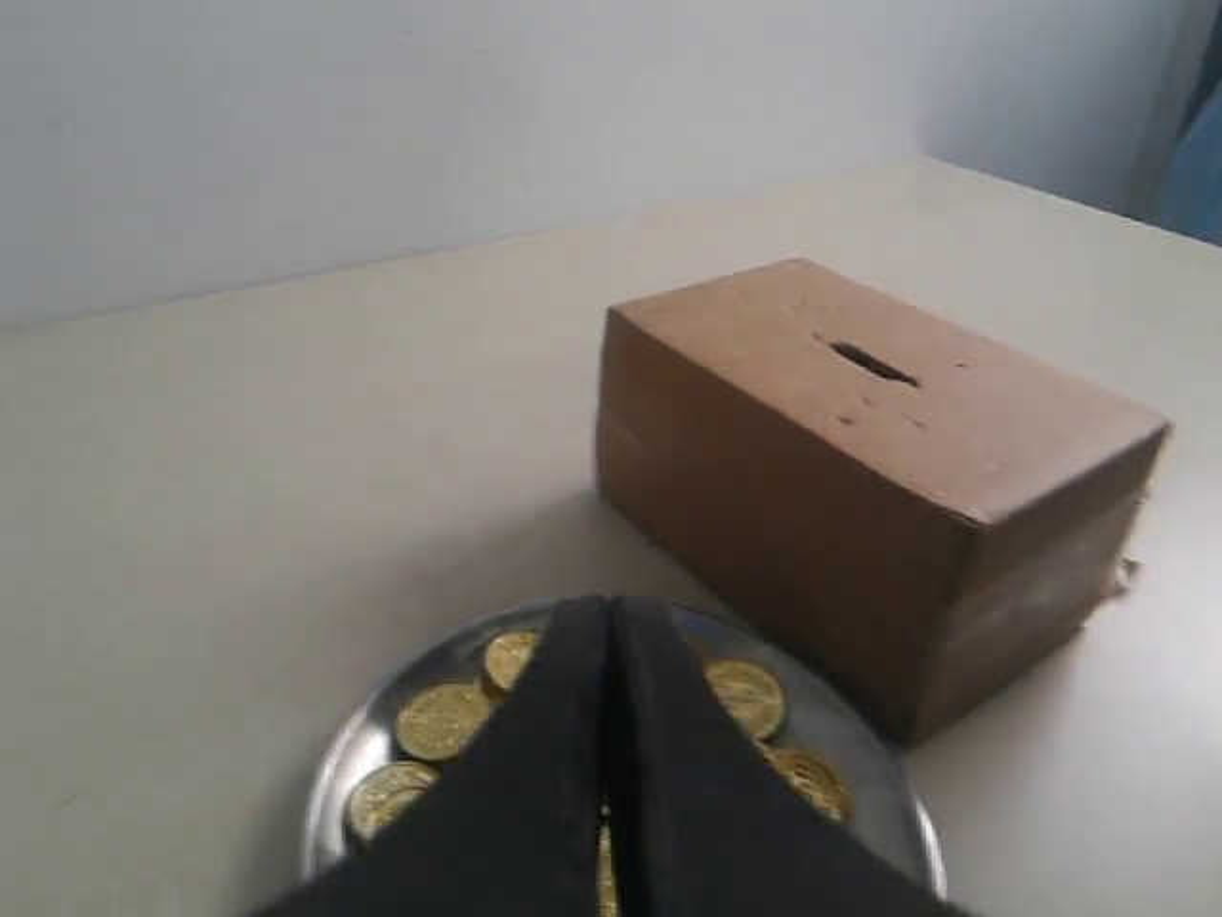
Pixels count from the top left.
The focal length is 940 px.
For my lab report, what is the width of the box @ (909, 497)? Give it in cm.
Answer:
23.2
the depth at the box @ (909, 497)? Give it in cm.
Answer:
31.0
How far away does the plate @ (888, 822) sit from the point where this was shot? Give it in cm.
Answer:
31.6
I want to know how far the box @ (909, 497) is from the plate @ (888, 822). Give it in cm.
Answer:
10.9
